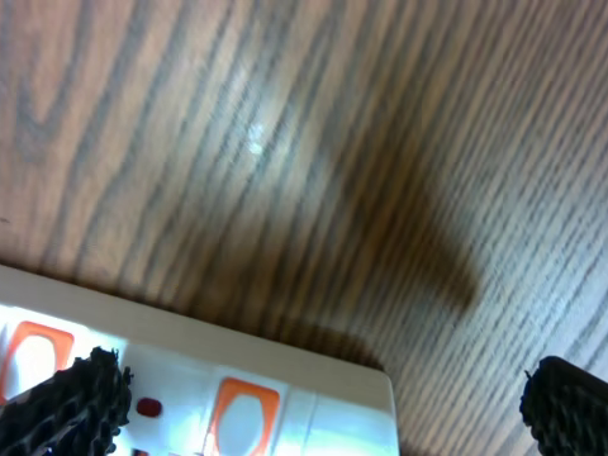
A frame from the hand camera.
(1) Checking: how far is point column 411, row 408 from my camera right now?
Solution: 12.5 cm
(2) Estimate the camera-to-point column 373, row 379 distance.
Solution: 11.5 cm
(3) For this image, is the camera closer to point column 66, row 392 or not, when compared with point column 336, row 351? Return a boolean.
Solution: True
